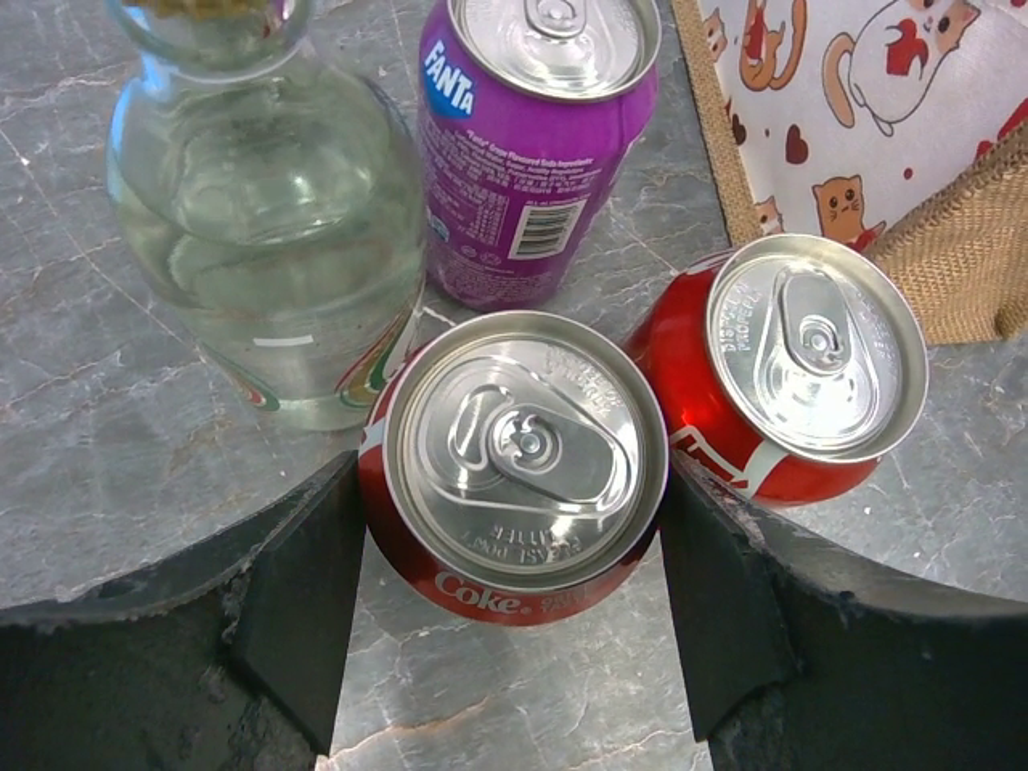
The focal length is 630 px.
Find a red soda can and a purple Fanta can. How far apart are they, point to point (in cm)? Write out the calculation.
Red soda can: pixel (511, 469), depth ≈ 11.5 cm
Purple Fanta can: pixel (537, 87), depth ≈ 14.5 cm
Difference across the image ≈ 8.5 cm
Depth difference = 14.5 − 11.5 = 3.0 cm
Distance = √(difference across the image² + depth difference²) = √(8.5² + 3.0²) = 9.0 cm
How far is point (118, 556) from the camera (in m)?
0.198
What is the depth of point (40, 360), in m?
0.213
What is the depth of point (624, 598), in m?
0.223
